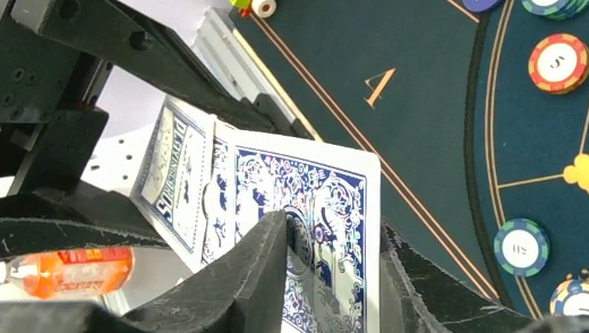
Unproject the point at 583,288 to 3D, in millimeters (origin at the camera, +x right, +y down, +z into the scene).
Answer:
(189, 80, 307)

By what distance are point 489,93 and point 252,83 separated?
331 millimetres

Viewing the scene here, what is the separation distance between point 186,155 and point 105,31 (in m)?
0.058

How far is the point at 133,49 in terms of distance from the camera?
198 millimetres

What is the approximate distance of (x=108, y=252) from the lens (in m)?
0.840

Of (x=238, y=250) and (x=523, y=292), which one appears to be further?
(x=523, y=292)

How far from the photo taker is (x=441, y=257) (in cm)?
41.0

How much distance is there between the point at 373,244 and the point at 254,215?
0.057 meters

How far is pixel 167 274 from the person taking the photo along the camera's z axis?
0.781 metres

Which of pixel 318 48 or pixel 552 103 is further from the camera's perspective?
pixel 318 48

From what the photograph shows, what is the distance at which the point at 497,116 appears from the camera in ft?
1.227

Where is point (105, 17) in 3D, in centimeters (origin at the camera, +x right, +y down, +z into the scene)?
(-6.9, -5.4, 18.4)

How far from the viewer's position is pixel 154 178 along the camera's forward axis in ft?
0.802

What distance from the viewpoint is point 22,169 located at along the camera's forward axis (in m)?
0.217

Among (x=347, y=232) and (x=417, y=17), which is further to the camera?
(x=417, y=17)

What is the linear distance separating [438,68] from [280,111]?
0.218m

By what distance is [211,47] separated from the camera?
714mm

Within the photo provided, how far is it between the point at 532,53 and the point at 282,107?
308 millimetres

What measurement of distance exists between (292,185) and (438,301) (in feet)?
0.240

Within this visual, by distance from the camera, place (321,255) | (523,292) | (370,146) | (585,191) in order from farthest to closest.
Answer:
(370,146) > (523,292) > (585,191) > (321,255)

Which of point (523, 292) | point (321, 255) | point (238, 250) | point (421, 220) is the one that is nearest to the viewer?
point (238, 250)

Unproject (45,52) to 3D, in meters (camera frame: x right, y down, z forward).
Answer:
(-0.093, -0.043, 0.191)

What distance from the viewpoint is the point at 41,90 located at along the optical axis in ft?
0.657
